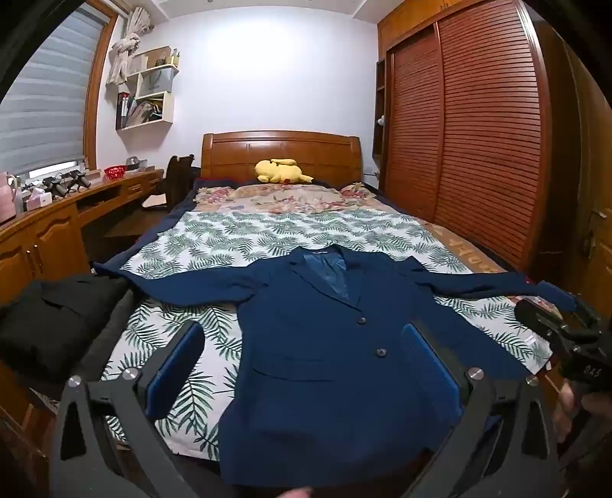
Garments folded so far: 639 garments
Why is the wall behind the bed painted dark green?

The wall behind the bed isn't dark green; it is white.

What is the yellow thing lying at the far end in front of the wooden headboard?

A yellow plush toy

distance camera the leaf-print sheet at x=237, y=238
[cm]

The distance from the camera to the leaf-print sheet at x=237, y=238 is 88.7 centimetres.

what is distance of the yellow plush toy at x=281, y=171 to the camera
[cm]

The photo places the yellow plush toy at x=281, y=171 at a depth of 179.1 centimetres.

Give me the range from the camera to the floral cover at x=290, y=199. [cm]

The z-distance from the camera to the floral cover at x=290, y=199 is 158.1 centimetres.

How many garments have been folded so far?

So far, 639 garments have been folded.

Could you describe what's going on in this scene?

This is a bedroom seen through a wide lens, with gripper fingers showing at the bottom of the view. A dark blue jacket is spread out with its sleeves open on a bed with patterned covers. A wooden desk runs along the left under a window, and a large wardrobe stands on the right.

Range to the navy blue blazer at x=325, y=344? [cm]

The navy blue blazer at x=325, y=344 sits 39.1 centimetres from the camera.

